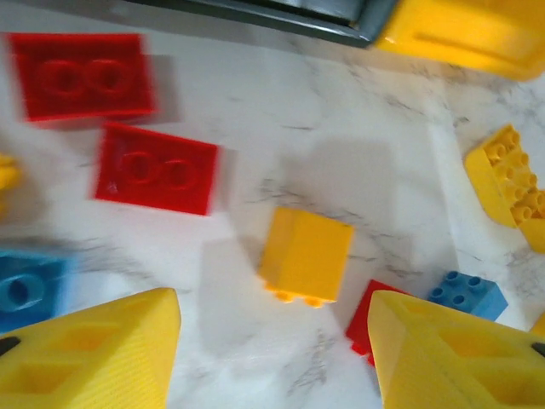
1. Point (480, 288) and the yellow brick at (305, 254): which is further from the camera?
point (480, 288)
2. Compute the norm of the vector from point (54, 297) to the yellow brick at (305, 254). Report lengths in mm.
105
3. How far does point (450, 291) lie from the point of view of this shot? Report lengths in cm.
21.3
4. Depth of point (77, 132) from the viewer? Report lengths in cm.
14.7
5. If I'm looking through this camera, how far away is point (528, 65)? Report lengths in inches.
7.8
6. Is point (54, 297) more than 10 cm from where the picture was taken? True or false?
True.
